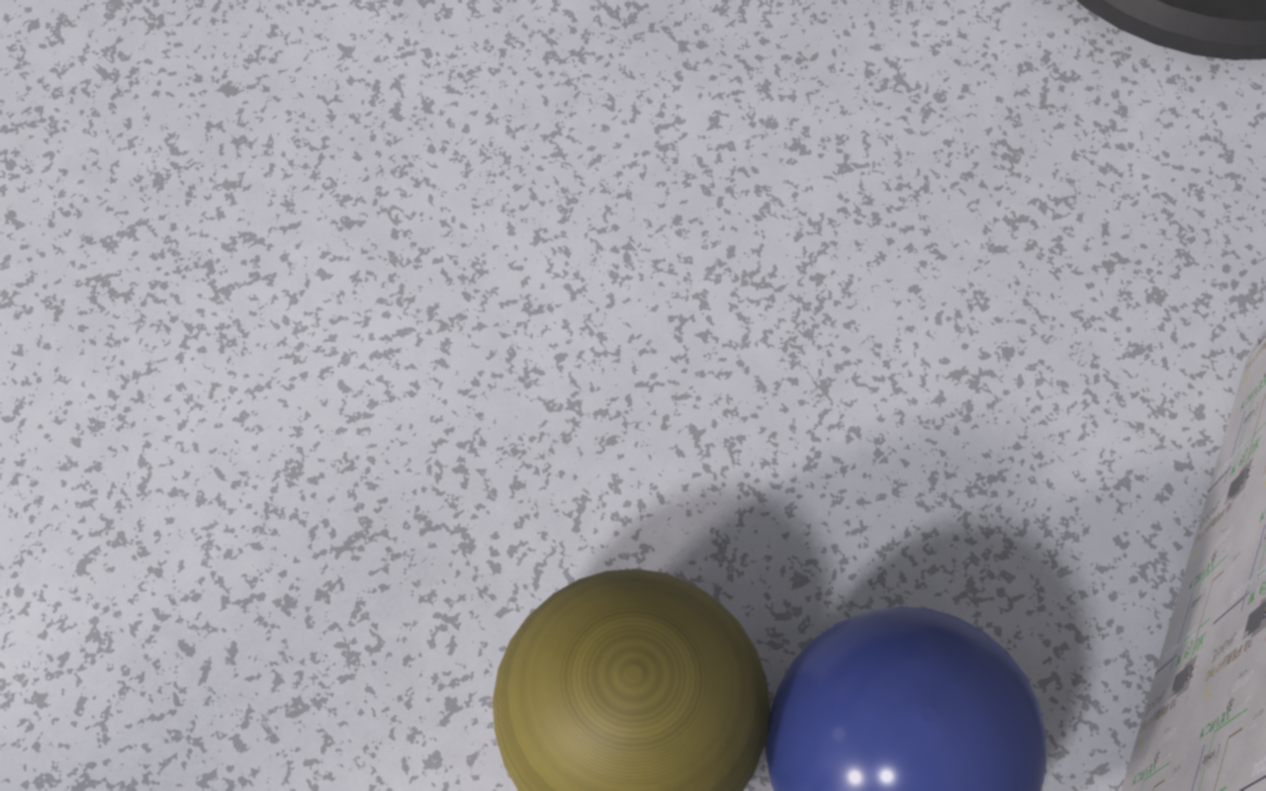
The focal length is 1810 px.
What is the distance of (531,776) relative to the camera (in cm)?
41.6

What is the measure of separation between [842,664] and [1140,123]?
218 millimetres

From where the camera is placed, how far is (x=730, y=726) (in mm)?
412

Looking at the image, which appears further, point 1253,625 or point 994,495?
point 994,495

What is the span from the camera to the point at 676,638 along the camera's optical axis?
1.352 feet

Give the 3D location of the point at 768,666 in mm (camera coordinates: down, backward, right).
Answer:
(71, -475, 36)

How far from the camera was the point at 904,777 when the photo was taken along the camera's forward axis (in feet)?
1.316

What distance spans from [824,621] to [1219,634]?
0.104 m

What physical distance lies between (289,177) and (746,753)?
0.224 meters

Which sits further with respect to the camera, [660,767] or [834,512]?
[834,512]

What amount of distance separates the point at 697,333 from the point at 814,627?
0.297 feet

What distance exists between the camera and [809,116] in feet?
1.775

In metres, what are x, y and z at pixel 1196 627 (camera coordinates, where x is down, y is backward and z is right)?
(0.057, -0.447, 0.139)

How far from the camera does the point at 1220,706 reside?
394 millimetres

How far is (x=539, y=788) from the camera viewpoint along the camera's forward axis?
16.36 inches

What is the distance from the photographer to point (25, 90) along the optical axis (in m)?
0.539

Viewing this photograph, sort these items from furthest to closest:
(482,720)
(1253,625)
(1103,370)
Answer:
(1103,370) → (482,720) → (1253,625)
